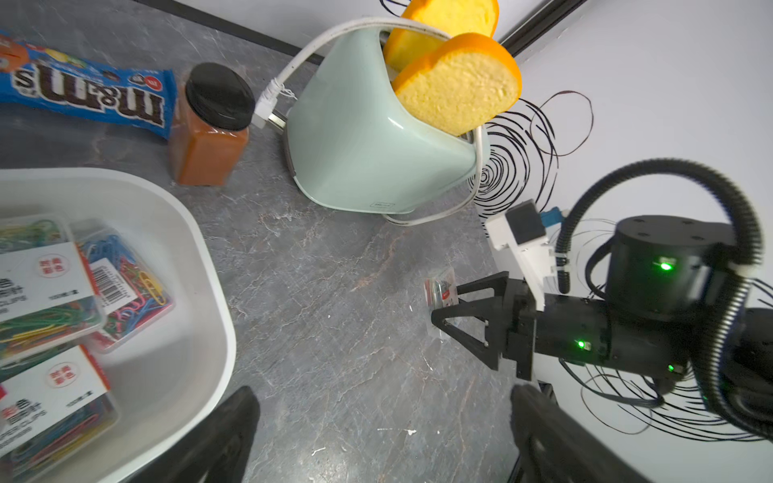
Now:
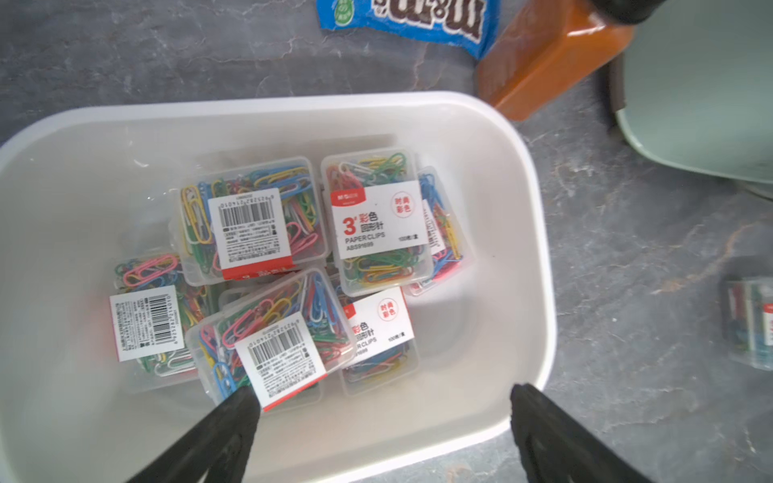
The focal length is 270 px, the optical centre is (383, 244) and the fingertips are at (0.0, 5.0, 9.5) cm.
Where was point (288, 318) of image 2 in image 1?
out of view
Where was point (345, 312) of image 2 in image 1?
out of view
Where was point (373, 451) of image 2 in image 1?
out of view
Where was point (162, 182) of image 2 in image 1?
out of view
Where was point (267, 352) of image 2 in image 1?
out of view
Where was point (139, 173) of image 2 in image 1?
out of view
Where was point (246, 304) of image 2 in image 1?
out of view
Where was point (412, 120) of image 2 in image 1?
[52, 190]
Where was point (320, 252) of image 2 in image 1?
out of view
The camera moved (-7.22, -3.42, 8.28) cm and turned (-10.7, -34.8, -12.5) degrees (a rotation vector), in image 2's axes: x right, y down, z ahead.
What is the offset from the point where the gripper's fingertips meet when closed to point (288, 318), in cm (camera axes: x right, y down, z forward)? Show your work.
In image 1: out of view, so can't triangulate
Depth by eye ≈ 13.1 cm
Right of the camera ≈ -4.6 cm
Down from the camera ≈ 3.3 cm
From the fingertips = (right, down, depth) - fingertips = (-4.6, 3.3, 13.1) - (0.0, 5.0, 9.5) = (-4.6, -1.7, 3.6) cm
If I closed now, would that point be between the fingertips? no
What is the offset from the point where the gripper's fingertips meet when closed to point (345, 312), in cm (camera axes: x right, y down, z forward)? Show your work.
In image 1: out of view, so can't triangulate
Depth by eye ≈ 16.0 cm
Right of the camera ≈ -2.3 cm
Down from the camera ≈ 3.8 cm
From the fingertips = (right, down, depth) - fingertips = (-2.3, 3.8, 16.0) - (0.0, 5.0, 9.5) = (-2.3, -1.2, 6.5) cm
If I closed now, would that point be between the fingertips? no
